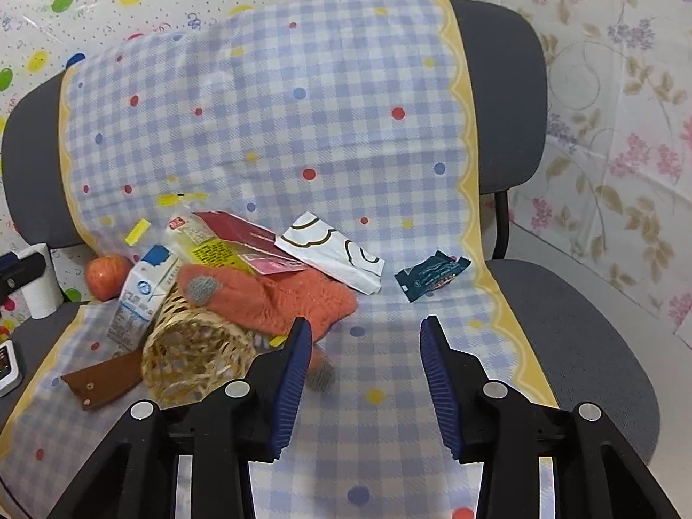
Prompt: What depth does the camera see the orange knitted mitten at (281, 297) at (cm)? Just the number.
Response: 29.8

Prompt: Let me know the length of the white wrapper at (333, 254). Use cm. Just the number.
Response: 12.1

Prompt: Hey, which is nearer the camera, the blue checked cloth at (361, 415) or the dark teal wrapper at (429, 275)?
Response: blue checked cloth

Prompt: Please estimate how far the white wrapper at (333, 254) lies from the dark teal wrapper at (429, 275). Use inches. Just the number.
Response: 4.4

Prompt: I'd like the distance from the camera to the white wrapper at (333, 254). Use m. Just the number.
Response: 0.378

